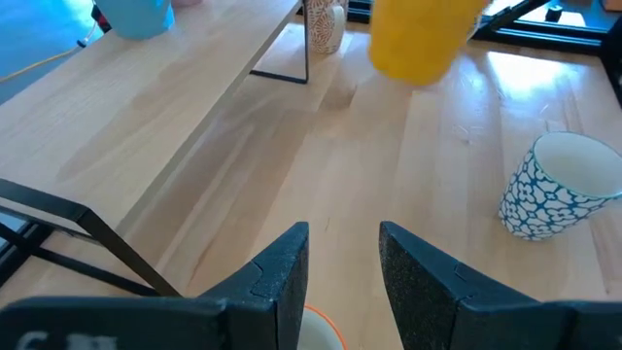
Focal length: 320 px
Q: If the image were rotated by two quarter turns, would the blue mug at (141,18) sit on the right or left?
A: right
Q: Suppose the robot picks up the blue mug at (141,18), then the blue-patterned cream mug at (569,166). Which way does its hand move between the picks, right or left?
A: right
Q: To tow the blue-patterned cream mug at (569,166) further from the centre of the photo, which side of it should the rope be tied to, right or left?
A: right
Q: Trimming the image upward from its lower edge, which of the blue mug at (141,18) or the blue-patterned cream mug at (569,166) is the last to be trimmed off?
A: the blue mug
